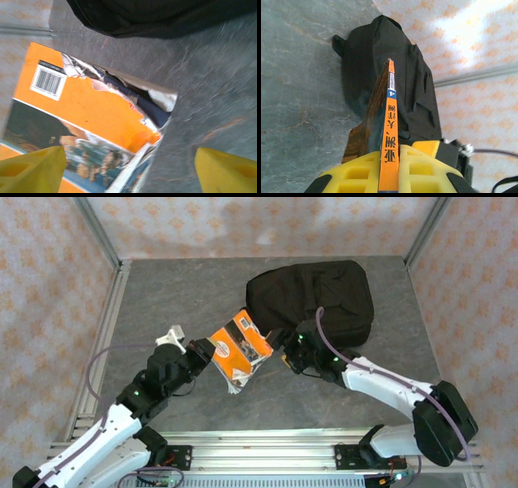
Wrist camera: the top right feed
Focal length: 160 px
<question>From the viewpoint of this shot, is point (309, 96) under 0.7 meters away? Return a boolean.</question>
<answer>true</answer>
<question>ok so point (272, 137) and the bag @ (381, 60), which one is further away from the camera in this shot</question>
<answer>The bag @ (381, 60), by depth.</answer>
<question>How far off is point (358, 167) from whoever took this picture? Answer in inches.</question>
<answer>It's about 2.7 inches away.</answer>
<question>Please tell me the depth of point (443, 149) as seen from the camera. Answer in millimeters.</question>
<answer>About 225 millimeters.</answer>
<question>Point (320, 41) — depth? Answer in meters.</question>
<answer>It's about 0.319 meters away.</answer>
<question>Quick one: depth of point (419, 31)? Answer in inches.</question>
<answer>About 25.3 inches from the camera.</answer>
